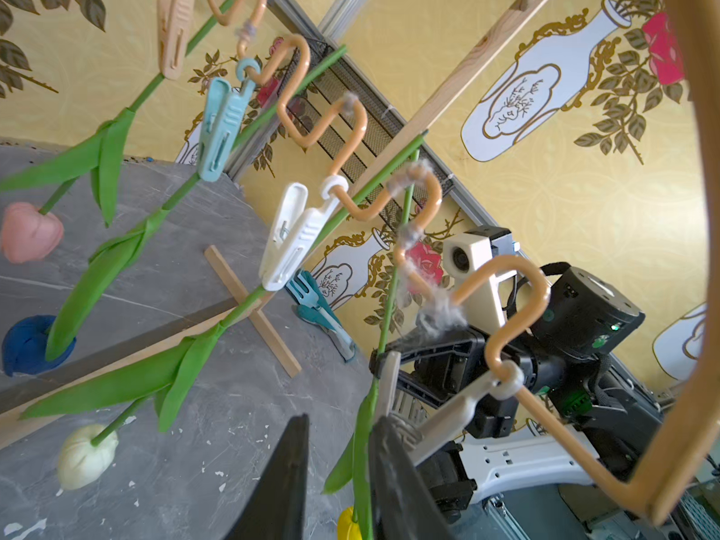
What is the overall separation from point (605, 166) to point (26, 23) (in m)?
0.95

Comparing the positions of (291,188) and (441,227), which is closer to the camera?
(291,188)

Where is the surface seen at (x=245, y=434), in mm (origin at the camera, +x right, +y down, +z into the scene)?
(-156, 209, 404)

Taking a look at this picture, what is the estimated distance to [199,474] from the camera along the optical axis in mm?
333

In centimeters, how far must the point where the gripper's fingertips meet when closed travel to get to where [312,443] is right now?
44.0

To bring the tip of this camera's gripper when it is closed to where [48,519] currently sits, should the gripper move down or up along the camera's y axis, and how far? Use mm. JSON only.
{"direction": "down", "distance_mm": 144}

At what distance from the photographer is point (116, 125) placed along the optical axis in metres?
0.16

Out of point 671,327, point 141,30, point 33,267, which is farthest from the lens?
point 671,327

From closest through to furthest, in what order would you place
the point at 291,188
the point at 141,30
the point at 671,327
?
the point at 291,188
the point at 141,30
the point at 671,327

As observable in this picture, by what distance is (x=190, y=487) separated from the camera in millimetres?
318

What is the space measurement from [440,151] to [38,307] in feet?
2.42

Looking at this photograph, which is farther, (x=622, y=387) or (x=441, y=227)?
(x=441, y=227)

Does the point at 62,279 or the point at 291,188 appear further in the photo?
the point at 62,279

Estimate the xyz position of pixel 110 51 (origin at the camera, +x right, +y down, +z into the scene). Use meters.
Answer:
(-0.385, -0.315, 0.422)

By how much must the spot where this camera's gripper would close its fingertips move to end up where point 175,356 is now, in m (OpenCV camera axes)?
(-0.109, 0.003, 0.087)

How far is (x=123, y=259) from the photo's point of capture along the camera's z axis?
0.19m

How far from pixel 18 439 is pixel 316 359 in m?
0.43

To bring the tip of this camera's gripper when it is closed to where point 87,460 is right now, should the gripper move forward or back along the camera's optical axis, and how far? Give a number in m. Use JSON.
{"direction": "forward", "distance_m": 0.109}

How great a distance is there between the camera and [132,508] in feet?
0.90

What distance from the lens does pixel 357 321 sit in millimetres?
835

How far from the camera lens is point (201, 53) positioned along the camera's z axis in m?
0.53

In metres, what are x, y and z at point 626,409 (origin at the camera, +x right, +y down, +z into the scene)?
(0.244, 0.120, 0.305)

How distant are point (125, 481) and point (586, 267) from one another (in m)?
0.82

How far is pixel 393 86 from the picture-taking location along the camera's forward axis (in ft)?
2.34

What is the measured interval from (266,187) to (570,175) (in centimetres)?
72.5

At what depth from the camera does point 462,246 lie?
0.24 m

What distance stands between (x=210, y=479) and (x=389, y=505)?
372mm
